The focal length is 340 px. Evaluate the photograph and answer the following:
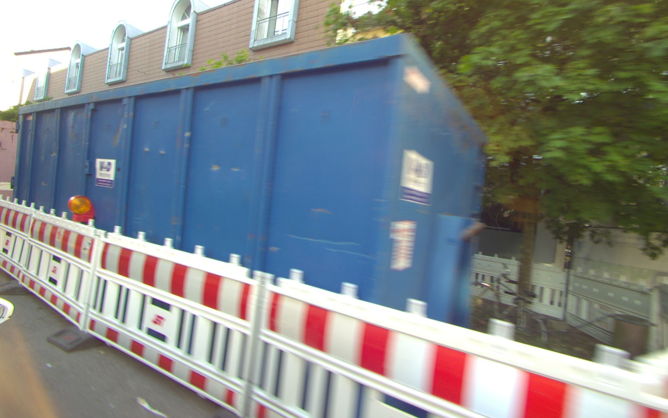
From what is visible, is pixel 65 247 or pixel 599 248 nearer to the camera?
pixel 65 247

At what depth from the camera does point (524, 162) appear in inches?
200

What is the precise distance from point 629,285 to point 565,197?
174cm

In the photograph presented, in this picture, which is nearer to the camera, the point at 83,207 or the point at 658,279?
the point at 83,207

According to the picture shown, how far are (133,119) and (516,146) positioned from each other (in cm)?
412

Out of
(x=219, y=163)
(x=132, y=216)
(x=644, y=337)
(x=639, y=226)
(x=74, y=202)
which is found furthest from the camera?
(x=639, y=226)

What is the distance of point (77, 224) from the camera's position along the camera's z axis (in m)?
3.88

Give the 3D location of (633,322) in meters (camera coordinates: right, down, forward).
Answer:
(3.61, 1.21, 4.16)

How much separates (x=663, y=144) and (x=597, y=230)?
2071 millimetres

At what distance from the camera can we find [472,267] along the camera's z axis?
3106mm

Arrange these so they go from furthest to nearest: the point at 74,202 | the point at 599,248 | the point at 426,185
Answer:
the point at 599,248 → the point at 74,202 → the point at 426,185

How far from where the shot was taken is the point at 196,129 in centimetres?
291

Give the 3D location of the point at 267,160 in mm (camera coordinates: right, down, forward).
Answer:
(-480, -388, 2406)

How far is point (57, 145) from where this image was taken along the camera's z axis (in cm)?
463

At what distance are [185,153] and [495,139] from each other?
324cm

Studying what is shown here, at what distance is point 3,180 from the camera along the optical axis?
700 cm

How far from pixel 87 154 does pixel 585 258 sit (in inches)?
322

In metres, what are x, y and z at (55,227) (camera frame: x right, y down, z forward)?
(-3.41, 0.11, 4.18)

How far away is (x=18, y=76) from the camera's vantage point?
119ft

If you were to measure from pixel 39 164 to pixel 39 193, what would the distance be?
1.35 ft

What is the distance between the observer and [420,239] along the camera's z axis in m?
2.45

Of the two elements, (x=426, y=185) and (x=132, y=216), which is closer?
(x=426, y=185)

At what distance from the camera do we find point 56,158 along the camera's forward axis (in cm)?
462
